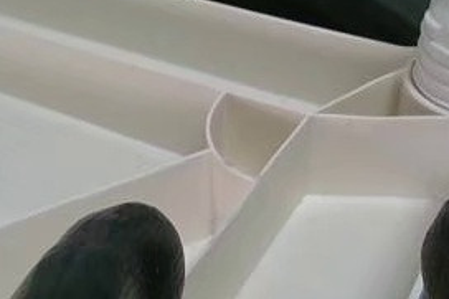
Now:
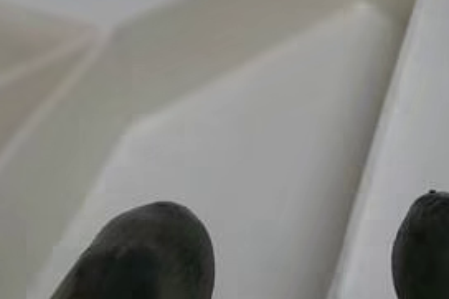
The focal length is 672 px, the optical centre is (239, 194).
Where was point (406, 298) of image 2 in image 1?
on the gripper
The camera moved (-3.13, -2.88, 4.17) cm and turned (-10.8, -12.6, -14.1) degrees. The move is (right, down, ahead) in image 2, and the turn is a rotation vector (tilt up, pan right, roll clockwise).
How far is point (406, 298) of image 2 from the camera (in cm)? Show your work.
Same point in image 1: it moves with the camera, so can't triangulate
Estimated depth ≈ 9.3 cm
